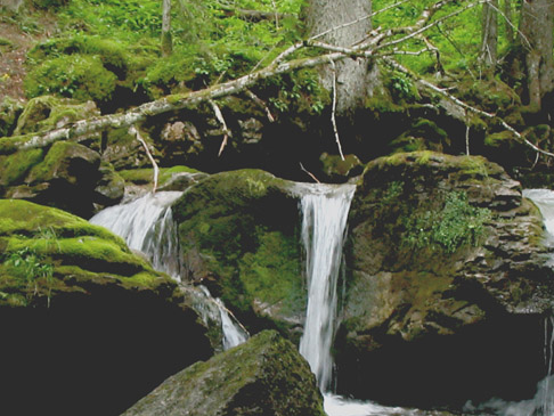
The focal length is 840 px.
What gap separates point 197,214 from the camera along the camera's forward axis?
10790mm

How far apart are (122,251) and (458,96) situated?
381 inches

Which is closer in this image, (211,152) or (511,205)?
(511,205)

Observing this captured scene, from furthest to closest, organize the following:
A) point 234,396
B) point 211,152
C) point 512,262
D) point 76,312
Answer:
point 211,152 > point 512,262 > point 76,312 > point 234,396

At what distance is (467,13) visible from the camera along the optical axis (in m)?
21.1

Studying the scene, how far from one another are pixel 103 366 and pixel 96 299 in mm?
764

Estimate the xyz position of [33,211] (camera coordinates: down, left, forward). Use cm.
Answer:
(4, 253, 864)

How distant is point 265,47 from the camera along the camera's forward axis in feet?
53.6

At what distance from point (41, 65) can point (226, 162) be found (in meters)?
4.26

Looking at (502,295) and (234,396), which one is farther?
(502,295)

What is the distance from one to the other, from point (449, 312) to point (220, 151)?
430cm

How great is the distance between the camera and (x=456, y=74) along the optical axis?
58.3ft

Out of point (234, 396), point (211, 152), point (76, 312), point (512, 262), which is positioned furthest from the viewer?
point (211, 152)

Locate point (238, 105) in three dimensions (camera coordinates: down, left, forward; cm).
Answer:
(-166, 64, 1395)

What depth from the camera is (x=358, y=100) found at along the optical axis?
15.1 metres

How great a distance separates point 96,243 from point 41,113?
5.50 m

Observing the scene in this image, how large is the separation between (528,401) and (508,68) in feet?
33.6

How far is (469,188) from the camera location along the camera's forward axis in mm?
9830

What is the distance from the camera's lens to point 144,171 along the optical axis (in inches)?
519

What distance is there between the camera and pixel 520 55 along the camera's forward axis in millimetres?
17781

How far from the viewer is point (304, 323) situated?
1043 cm

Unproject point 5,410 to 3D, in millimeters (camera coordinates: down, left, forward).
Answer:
(2005, 2694, 8027)

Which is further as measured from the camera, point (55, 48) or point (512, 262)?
point (55, 48)
